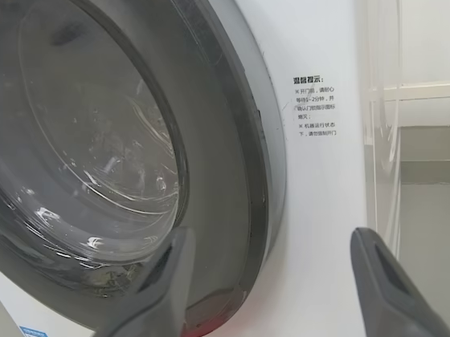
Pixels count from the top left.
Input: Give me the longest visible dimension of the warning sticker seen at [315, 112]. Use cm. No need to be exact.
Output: 5 cm
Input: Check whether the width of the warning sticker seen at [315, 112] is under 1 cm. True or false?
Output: False
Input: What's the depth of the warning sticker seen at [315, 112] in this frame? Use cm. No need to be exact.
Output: 28 cm
